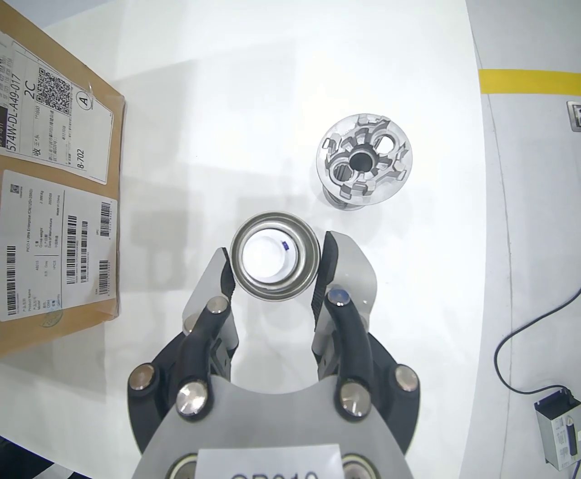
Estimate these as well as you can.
**Estimate how far from the lens the cast metal hub at [376, 179] is.**
0.134 m

**Estimate how far from the lens point [492, 266] is.**
0.639 m

**Estimate how far from the lens point [98, 259] is.**
0.205 m

**Estimate how far from the lens point [154, 355] is.**
0.214 m

**Estimate how far from the lens point [120, 138] is.**
0.218 m

**Estimate how far from the lens point [82, 76] is.**
0.170 m

**When you look at this photo, can you tell me which of the two, point [227, 56] or point [339, 436], is positioned farther away from the camera that took it?**
point [227, 56]

**Compute the norm of the vector from the cast metal hub at [376, 179] to point [339, 436].**
0.124 m

